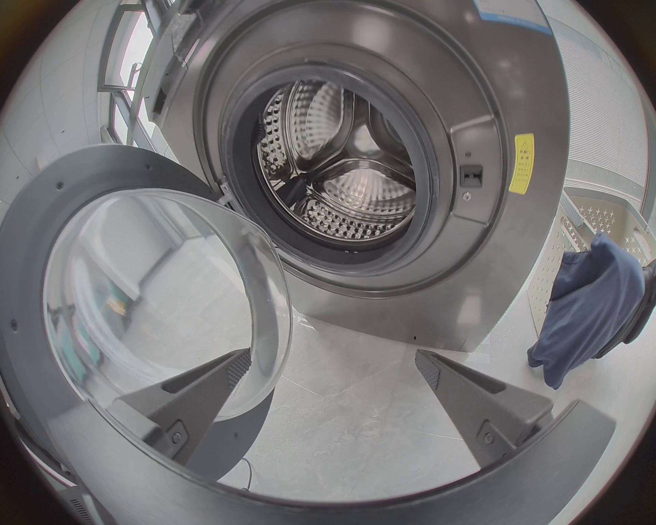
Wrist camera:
How much distance lies between point <415, 325> and point <458, 123>, point to point (cm)? Round it. Format: JSON
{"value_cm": 37}
how far away is point <428, 193> from the camera in this shot
Report lengths in cm. Round it. Format: JSON
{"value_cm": 16}
Of point <356, 322> and point <415, 325>, which has the smaller depth? Format: JSON
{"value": "point <415, 325>"}
Let me know the depth of point <379, 178>. Report lengths in cm. Round it. Format: JSON
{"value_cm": 45}
depth of point <318, 306>
Report lengths in cm. Round it. Format: JSON
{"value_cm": 52}
Kindly provide the distance between point <374, 182> and point <379, 178>. Report lengths in cm. Round it. Format: JSON
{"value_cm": 2}
How far away from the viewer does point <374, 182> sit (cm)? Round it. Format: JSON
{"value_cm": 46}
What distance separates point <458, 123> from the camera (cm)? Round it. Format: JSON
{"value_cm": 10}
